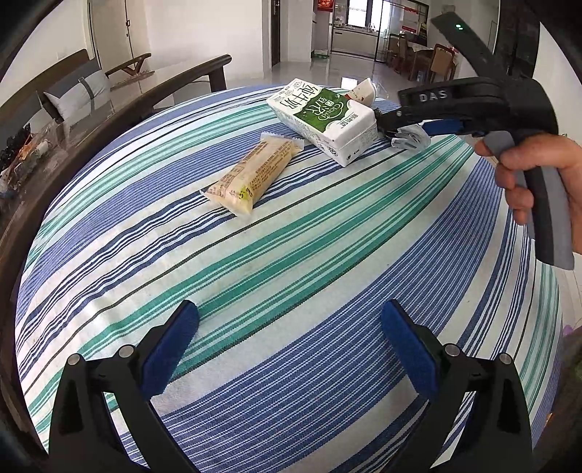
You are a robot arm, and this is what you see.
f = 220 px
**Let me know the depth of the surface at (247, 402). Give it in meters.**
0.085 meters

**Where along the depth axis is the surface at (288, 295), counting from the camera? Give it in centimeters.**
11.8 centimeters

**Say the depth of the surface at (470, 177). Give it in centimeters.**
19.9 centimeters

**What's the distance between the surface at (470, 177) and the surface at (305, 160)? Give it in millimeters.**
209 millimeters

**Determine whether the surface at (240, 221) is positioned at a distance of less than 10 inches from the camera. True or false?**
true

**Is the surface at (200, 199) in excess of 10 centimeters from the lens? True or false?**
true

